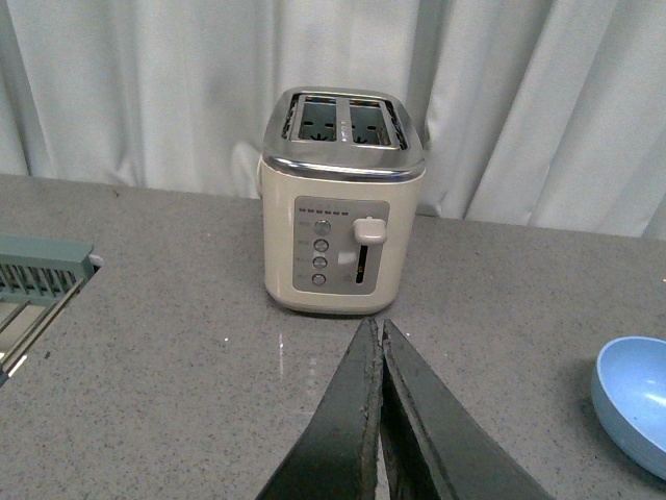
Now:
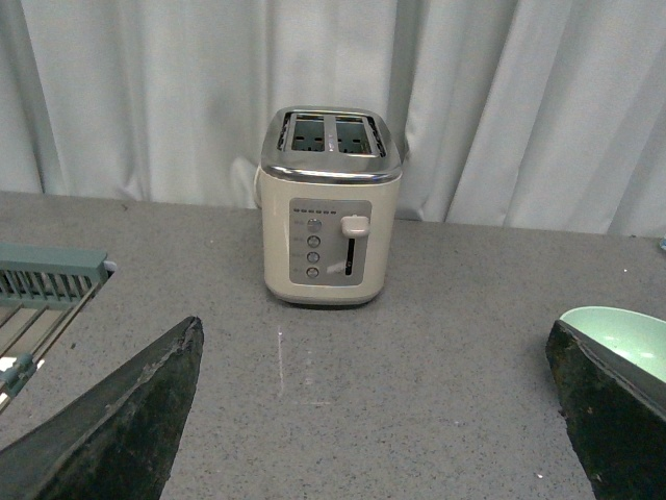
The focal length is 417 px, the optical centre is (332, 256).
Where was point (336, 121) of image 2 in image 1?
[350, 105]
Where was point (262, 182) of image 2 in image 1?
[264, 175]
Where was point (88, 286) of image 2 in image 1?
[73, 282]
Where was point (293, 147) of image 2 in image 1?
[301, 134]
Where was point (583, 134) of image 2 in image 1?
[626, 127]
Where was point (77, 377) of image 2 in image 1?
[49, 393]
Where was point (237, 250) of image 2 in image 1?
[236, 246]
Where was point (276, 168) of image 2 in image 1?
[280, 160]
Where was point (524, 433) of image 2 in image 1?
[558, 478]
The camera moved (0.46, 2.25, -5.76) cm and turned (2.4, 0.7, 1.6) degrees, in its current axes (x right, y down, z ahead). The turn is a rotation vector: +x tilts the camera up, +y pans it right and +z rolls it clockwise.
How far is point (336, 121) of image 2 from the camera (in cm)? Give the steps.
Match in image 1: (350, 105)
Lens distortion: small
Without the rotation = (350, 105) rotated by (-2.4, -0.7, -1.6) degrees = (341, 124)
Shift in x = 341 - 336 = 5 px, too small to triangulate
Depth by eye ≈ 55.9 cm
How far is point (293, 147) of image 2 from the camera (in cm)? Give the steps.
Match in image 1: (301, 134)
Lens distortion: small
Without the rotation = (301, 134) rotated by (-2.4, -0.7, -1.6) degrees = (293, 154)
Shift in y = 154 - 147 = 7 px, too small to triangulate
Depth by eye ≈ 47.6 cm
